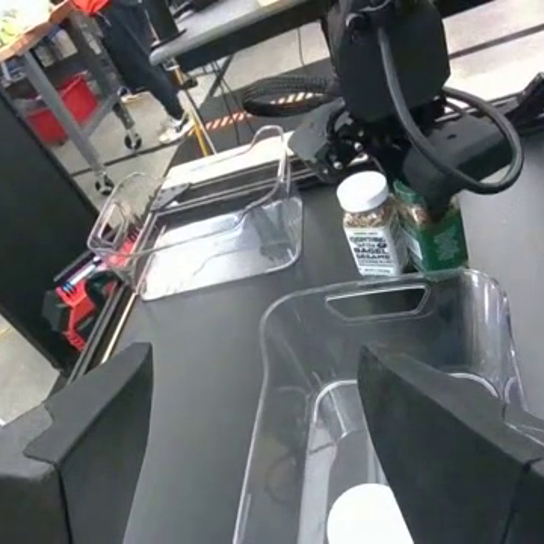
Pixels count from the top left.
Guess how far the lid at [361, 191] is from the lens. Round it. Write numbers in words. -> Forty-four centimetres
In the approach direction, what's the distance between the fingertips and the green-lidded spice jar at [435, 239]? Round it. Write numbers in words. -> Thirty-two centimetres
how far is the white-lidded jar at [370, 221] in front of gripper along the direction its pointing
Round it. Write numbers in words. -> Thirty-four centimetres
